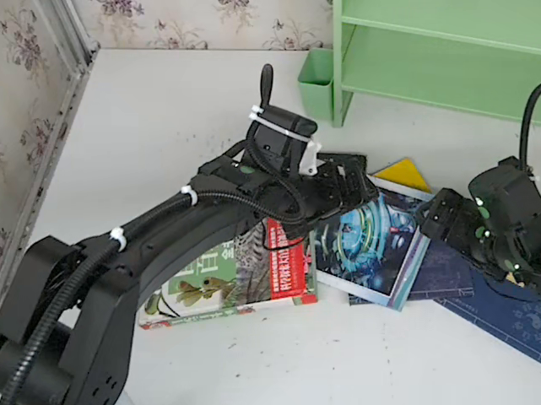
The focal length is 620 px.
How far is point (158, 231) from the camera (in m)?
0.532
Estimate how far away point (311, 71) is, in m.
1.127
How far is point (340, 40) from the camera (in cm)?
94.0
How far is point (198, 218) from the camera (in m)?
0.568
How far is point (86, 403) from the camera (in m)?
0.447
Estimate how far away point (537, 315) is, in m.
0.885
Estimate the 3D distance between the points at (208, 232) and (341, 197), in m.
0.233
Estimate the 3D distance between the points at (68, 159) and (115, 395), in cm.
69.8
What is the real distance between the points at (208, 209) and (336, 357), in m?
0.391
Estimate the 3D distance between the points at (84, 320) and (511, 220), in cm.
42.4
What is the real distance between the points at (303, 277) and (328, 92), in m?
0.318
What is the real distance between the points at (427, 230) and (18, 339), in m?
0.467
